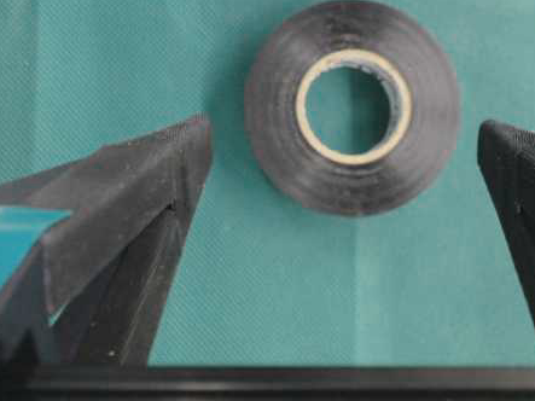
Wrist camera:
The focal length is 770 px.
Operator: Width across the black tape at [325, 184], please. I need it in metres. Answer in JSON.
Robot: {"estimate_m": 0.069}
